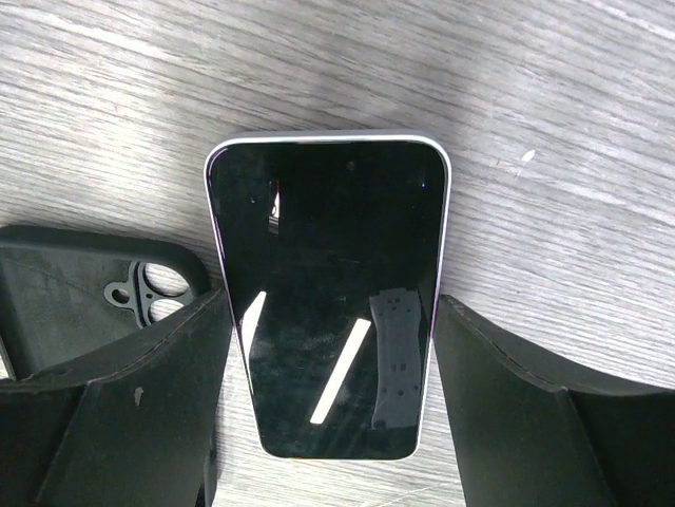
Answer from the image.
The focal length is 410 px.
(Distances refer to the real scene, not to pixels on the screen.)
Going straight from the point at column 47, row 177 to the point at column 90, row 312 covers 50 mm.
Going straight from the point at column 259, row 409 to the point at column 613, row 265 covers 143 mm.
Going straight from the point at column 648, row 211 to the point at column 509, row 22 covers 77 mm.
Relative to the point at column 648, row 211, the point at column 259, row 409 is further back by 36 mm.
Seen from the camera, of the point at column 90, row 312 and the point at column 509, row 22 the further one is the point at column 90, row 312.
The point at column 342, row 377 has a depth from the camera of 156 mm.
The image puts the point at column 47, row 177 at a depth of 128 mm.
The distance between the camera and the point at column 613, row 265 comes out to 142 mm.
